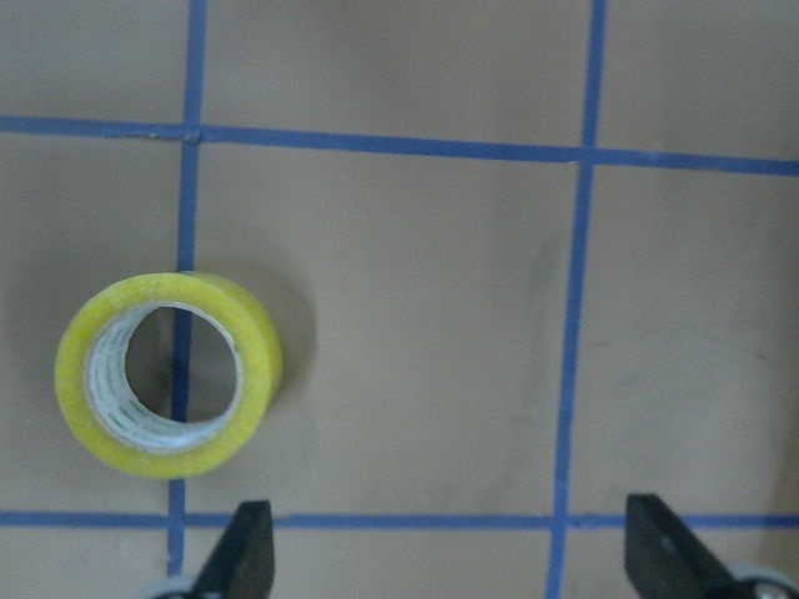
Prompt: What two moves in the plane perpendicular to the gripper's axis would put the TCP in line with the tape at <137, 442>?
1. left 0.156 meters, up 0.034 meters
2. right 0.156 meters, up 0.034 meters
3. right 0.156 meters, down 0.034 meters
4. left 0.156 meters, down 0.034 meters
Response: 4. left 0.156 meters, down 0.034 meters

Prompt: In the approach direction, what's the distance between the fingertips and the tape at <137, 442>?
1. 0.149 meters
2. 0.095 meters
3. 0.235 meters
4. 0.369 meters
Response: 1. 0.149 meters

